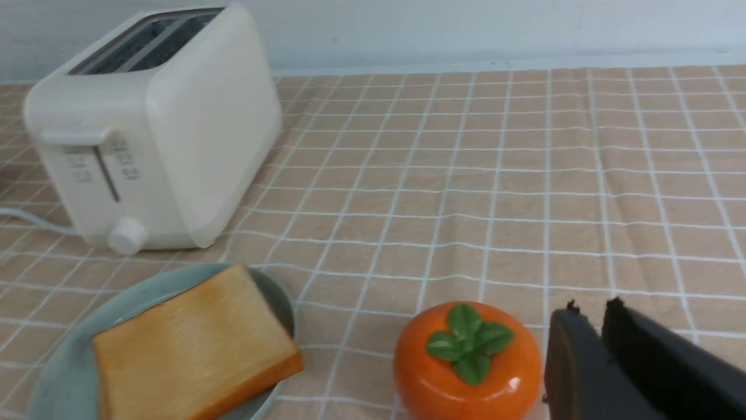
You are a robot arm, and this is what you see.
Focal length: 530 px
**Estimate the bread machine's real width, not how big it looks in the image. Roughly is fine.**
239 millimetres.

**Is it the toasted bread or the plate that's closer to the camera?**
The toasted bread.

**I'm wondering how far the bread machine seen at (151, 129) is from the toasted bread seen at (193, 345). Roughly is fine.**
163 millimetres.

